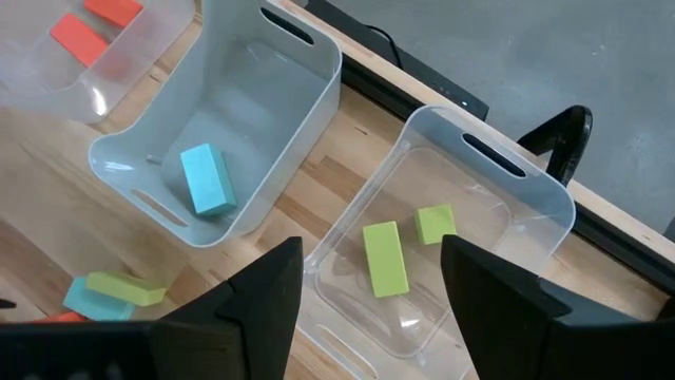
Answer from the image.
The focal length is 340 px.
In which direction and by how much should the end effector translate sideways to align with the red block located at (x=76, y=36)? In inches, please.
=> left: 11.2 inches
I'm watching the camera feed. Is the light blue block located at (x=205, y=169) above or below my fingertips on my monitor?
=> above
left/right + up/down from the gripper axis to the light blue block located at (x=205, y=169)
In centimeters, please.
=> left: 13.9 centimeters, then down: 3.6 centimeters
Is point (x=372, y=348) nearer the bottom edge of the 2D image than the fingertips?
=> yes
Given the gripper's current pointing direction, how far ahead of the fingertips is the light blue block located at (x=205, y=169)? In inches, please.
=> 8.1 inches
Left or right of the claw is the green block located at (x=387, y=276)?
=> right
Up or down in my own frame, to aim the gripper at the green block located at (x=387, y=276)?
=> down
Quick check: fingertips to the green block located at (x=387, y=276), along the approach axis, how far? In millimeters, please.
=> 148 millimeters
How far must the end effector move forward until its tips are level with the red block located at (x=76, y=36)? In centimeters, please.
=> 28.0 centimeters
